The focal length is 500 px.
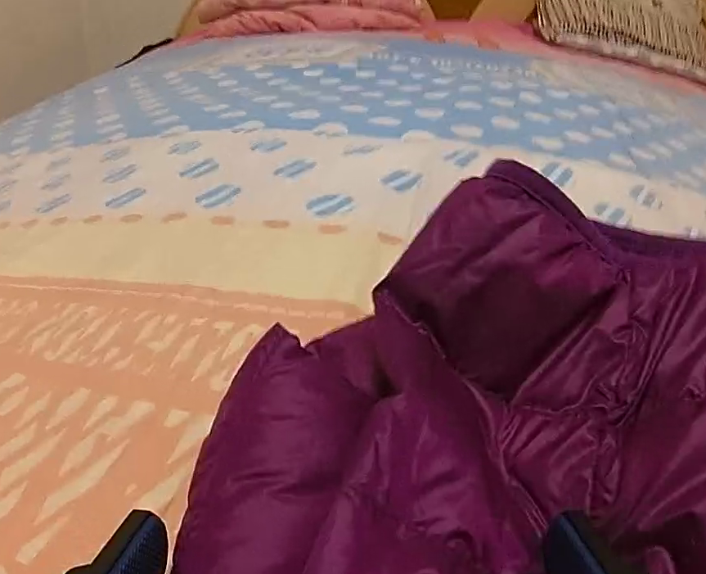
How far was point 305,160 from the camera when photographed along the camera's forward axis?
35.2 cm

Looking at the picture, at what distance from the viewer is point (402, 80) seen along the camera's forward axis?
591mm

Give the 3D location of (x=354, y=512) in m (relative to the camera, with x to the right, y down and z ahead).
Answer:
(0.000, 0.044, 0.092)

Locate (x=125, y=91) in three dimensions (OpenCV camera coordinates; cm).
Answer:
(-33.7, -30.8, 66.9)

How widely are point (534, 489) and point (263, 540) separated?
2.57 inches

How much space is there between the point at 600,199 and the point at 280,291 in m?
0.24

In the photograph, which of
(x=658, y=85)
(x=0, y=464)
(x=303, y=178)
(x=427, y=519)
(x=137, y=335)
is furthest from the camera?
(x=658, y=85)

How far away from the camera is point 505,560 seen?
8.9cm

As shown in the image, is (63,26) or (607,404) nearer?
(607,404)

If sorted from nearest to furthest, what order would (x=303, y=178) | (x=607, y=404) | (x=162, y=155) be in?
(x=607, y=404), (x=303, y=178), (x=162, y=155)

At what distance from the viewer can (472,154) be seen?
0.37 metres

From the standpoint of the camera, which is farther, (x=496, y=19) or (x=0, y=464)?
(x=496, y=19)

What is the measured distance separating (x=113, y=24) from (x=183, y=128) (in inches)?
68.19

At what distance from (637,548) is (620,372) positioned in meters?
0.05

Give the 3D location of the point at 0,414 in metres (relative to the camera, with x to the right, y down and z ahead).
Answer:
(-0.143, 0.045, 0.162)

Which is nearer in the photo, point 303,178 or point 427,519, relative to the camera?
point 427,519

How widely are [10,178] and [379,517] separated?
0.47 metres

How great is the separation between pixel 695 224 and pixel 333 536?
358 millimetres

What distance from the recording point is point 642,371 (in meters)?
0.12

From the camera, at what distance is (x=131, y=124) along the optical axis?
1.573 feet

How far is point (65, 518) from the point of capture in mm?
127

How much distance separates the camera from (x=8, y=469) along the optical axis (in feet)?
0.46

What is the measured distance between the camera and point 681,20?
110.7cm
